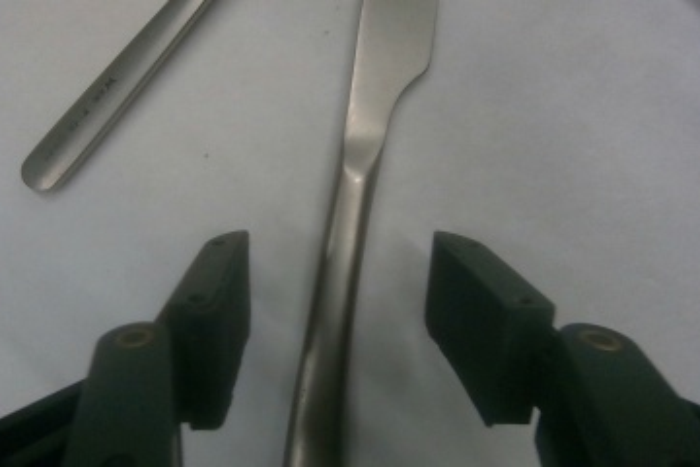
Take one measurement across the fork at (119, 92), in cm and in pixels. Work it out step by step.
True size ≈ 1.2 cm
Endpoints: (99, 75), (130, 102)
Size in pixels = √((130 − 99)² + (102 − 75)²) = 41 px
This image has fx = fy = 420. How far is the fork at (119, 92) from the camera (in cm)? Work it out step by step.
Distance = focal length × true size ÷ size in pixels = 420 × 1.2 ÷ 41 = 12.3 cm
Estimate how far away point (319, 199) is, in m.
0.118
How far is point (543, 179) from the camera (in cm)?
11.6
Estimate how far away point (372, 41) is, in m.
0.119
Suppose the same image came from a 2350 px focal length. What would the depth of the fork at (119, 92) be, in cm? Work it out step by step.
Distance = focal length × true size ÷ size in pixels = 2350 × 1.2 ÷ 41 = 68.8 cm
